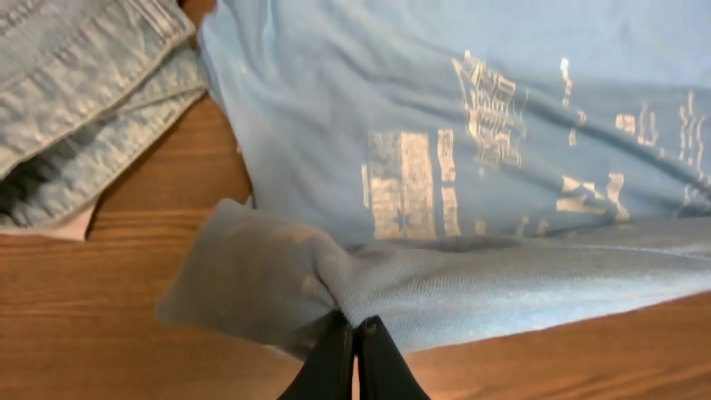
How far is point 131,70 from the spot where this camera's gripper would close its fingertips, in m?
0.210

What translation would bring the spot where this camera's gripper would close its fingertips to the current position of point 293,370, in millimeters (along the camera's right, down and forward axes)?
(-50, 102, 193)

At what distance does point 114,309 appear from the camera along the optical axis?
0.271 meters

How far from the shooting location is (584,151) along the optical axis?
31.4cm

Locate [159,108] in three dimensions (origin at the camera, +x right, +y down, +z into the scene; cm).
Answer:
(-13.3, -6.3, 24.2)

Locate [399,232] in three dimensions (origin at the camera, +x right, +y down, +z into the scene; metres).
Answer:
(0.035, 0.026, 0.295)

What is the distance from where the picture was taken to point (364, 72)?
0.952ft

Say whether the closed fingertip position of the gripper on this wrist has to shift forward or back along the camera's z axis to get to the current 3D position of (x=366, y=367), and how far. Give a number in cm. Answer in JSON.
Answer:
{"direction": "back", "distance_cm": 2.9}

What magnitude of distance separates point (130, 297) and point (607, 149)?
414 mm

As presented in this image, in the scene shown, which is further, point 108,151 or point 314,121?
point 314,121

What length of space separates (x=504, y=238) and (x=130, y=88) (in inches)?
11.39

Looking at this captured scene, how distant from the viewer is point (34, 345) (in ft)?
0.871

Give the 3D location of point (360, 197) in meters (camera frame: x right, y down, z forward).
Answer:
(0.003, -0.003, 0.291)

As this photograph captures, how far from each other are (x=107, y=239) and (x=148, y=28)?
15.9 cm

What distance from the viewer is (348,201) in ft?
0.949

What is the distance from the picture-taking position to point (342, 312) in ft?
0.303

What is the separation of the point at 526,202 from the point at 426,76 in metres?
0.137

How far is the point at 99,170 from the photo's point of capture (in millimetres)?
235

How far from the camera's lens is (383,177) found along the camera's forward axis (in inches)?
11.54

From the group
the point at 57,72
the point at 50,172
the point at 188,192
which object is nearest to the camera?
the point at 57,72

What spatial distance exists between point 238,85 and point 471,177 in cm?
20.0

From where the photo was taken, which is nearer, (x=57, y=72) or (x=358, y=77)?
(x=57, y=72)

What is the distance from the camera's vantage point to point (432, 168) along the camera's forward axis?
298mm

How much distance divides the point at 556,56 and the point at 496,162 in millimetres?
108

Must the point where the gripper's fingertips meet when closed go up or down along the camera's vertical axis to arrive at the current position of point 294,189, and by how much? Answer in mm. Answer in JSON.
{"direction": "up", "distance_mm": 43}

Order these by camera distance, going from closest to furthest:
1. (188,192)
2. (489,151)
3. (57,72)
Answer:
1. (57,72)
2. (188,192)
3. (489,151)

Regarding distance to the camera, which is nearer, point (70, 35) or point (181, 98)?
point (70, 35)
